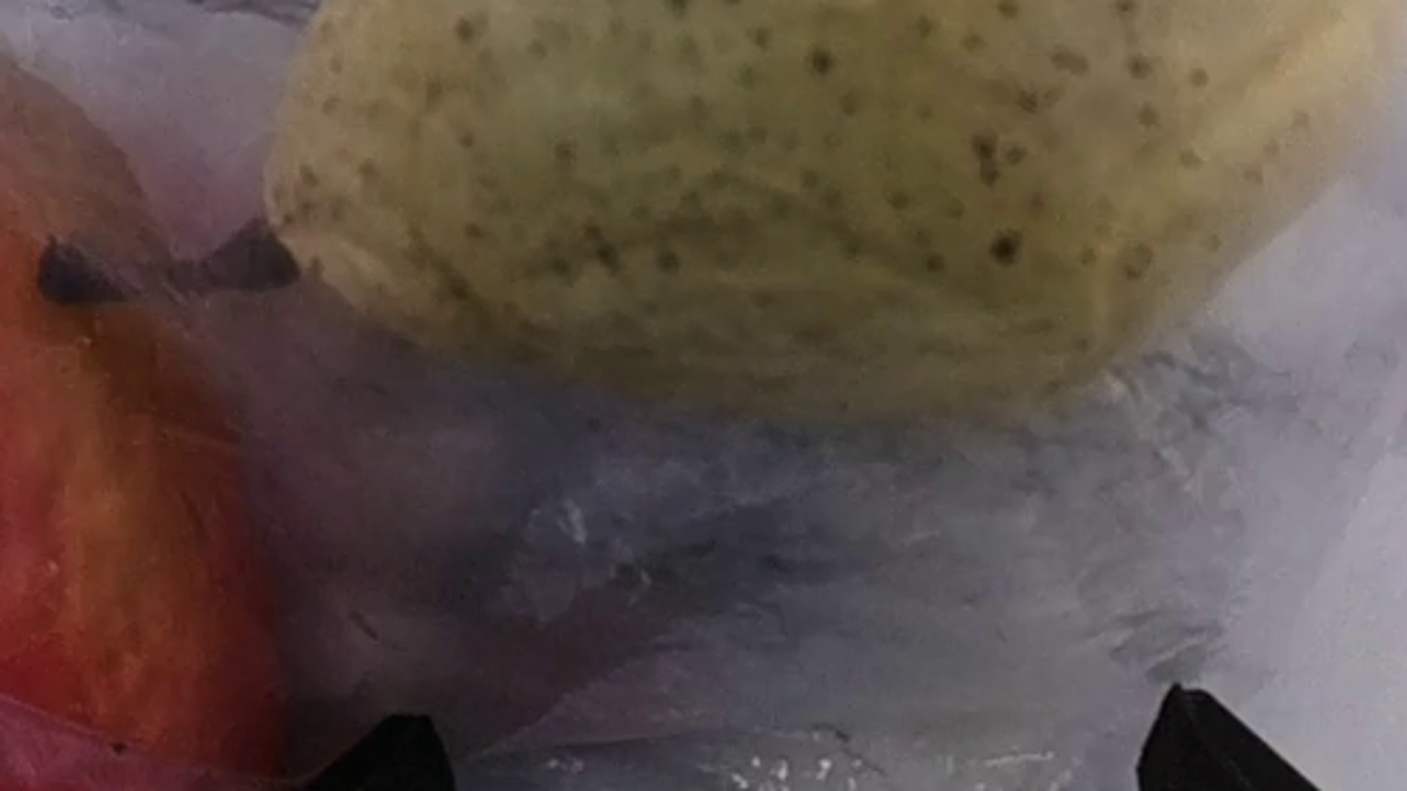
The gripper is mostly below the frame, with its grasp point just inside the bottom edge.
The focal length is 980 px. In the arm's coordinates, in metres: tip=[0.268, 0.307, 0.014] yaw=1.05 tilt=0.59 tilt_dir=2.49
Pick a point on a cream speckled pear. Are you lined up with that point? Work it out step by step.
Cream speckled pear: pixel (851, 12)
Where the gripper would land: (796, 748)
Gap right in the picture: about 0.006 m
Gap up in the picture: about 0.080 m
Picture right, in the arm's axes = (cos(yaw), sin(yaw)) = (cos(1.05), sin(1.05)) = (0.498, 0.867)
Picture up, in the arm's axes = (-sin(yaw), cos(yaw)) = (-0.867, 0.498)
Move = gap right * picture right + gap up * picture up = 0.006 * (0.498, 0.867) + 0.080 * (-0.867, 0.498) = (-0.066, 0.045) m
Goal = tip + move = (0.268, 0.307) + (-0.066, 0.045) = (0.202, 0.352) m
Length of the move = sqrt((-0.066)^2 + 0.045^2) = 0.080 m
Lined up (within 0.02 m)? 0.080 >= 0.02, so no
